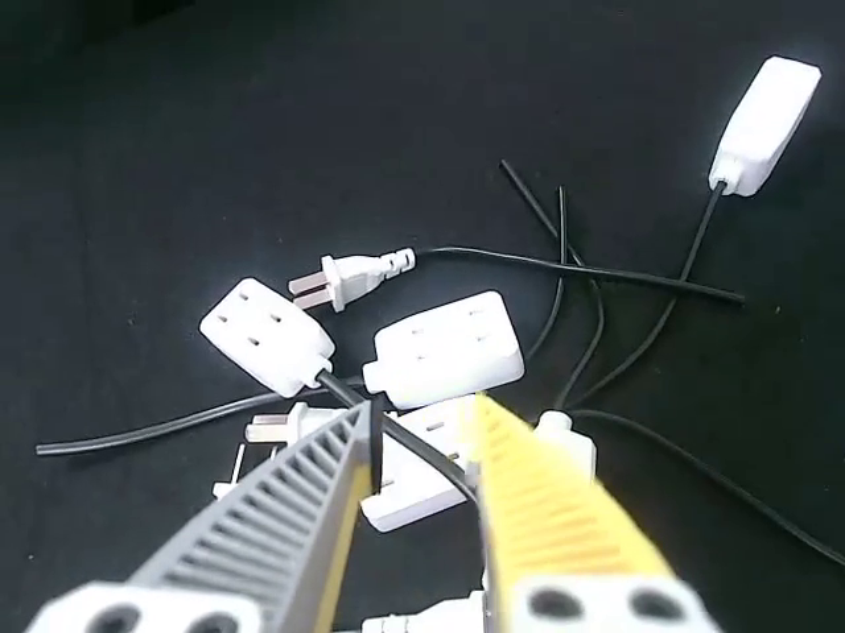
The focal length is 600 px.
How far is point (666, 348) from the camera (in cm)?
21.4
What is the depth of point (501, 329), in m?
0.20
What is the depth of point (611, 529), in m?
0.09
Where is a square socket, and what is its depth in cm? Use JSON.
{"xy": [266, 338], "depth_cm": 21.6}
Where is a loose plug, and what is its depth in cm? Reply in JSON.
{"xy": [347, 278], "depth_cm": 23.0}
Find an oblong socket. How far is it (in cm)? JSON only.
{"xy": [444, 346], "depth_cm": 20.6}
